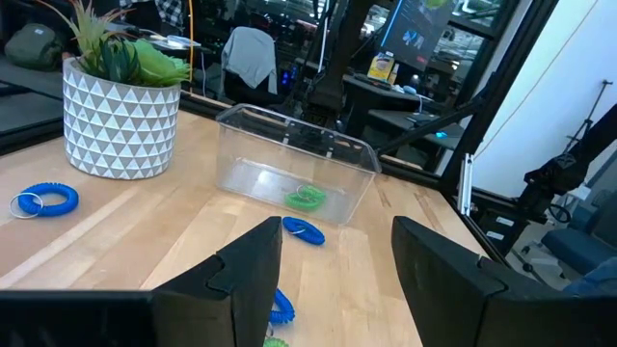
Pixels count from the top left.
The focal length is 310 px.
[request] What camera-frame translation would place the potted plant at (x=122, y=78) exactly where the white patterned pot at (x=120, y=116) is (left/right, up/down, forward/back)? Report lengths in mm.
[reply] 6 mm to the left, 43 mm down, 6 mm forward
[request] Which horizontal side of the robot's hand does the blue coil at (x=43, y=188) occupy in the photo?
[reply] left
[request] On screen, is the potted plant at (x=122, y=78) positioned down or up compared with the blue coil at (x=43, y=188)?
[reply] up
